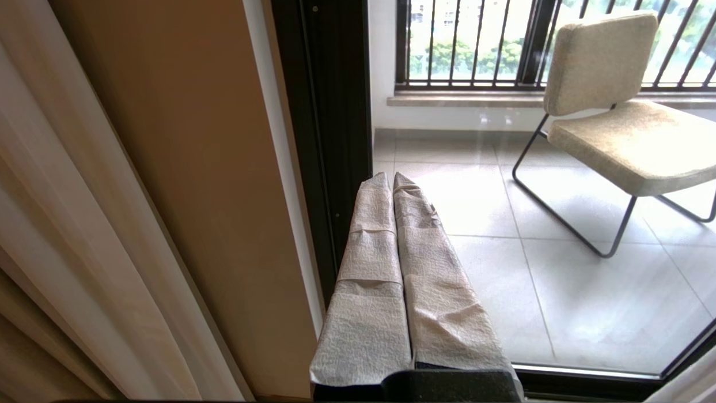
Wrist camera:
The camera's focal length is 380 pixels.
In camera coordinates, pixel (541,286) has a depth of 1.44 m.
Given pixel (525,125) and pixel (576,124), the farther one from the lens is pixel (525,125).
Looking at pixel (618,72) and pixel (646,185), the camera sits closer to pixel (646,185).
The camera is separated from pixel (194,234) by 0.66 m.
